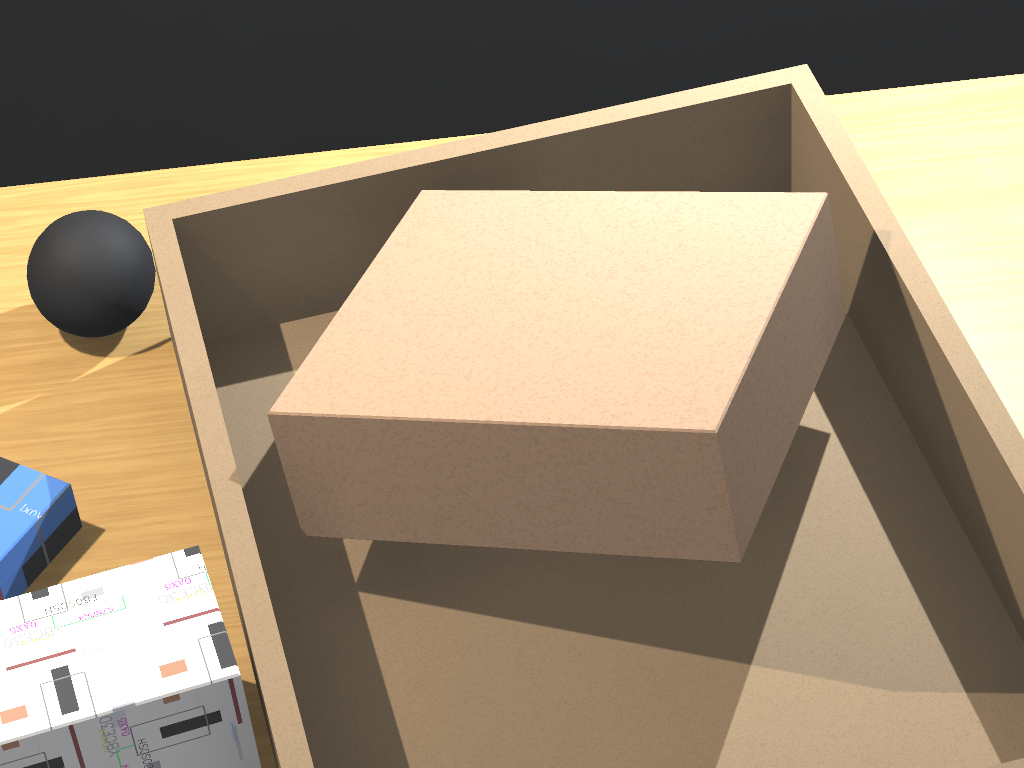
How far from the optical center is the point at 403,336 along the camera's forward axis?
3.418 ft

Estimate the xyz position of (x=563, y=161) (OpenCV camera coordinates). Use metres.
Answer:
(0.023, -0.098, 1.162)

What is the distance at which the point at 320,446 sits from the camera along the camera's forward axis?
1016mm

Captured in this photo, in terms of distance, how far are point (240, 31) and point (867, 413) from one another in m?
0.55

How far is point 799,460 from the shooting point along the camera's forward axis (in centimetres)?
109.8

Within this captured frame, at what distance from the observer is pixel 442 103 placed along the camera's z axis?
1.56 m

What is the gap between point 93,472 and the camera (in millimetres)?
1127

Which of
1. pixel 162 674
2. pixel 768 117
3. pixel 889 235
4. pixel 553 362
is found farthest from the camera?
pixel 768 117

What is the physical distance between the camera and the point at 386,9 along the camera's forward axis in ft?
4.96

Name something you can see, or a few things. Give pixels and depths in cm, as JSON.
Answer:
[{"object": "ball", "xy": [91, 273], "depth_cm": 115.0}]

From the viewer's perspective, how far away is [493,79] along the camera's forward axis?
5.093 ft

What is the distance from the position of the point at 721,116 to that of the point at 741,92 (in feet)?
0.05

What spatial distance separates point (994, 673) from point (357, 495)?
0.833 ft

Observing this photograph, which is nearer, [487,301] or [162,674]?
[162,674]

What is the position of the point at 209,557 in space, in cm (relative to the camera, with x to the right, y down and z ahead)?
(-12.4, 7.1, 108.7)

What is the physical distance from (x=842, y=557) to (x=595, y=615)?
0.336 feet

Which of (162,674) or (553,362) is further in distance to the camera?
(553,362)

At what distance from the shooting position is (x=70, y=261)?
3.774 ft
